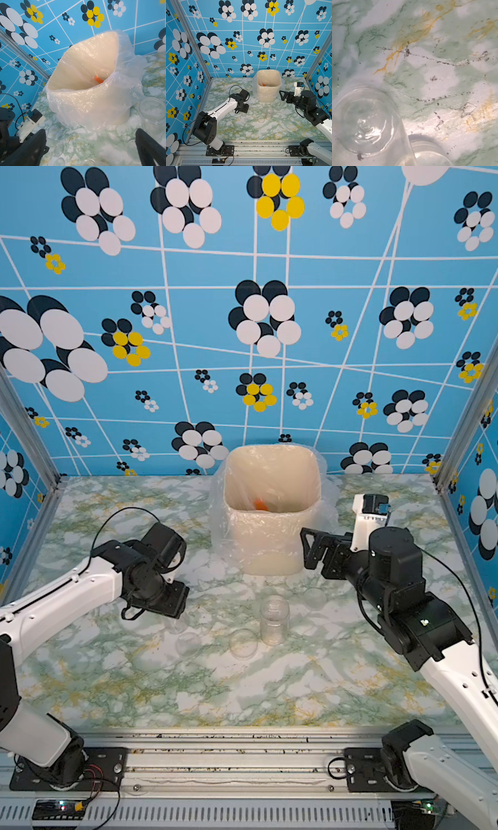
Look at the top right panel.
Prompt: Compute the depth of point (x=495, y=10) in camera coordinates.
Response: 18.3 cm

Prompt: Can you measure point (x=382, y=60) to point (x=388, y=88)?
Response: 2.1 cm

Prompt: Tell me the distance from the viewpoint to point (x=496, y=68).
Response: 19.4 cm

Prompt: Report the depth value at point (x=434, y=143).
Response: 19.5 cm

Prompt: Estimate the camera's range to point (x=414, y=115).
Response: 18.5 cm

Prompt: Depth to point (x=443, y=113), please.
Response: 19.1 cm

